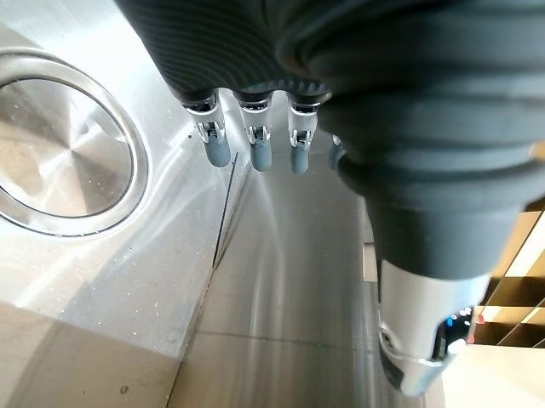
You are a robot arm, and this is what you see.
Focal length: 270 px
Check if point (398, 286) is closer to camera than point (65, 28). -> yes
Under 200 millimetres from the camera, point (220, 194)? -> no
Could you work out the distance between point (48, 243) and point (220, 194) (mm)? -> 244 millimetres
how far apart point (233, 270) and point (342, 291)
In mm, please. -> 151 millimetres
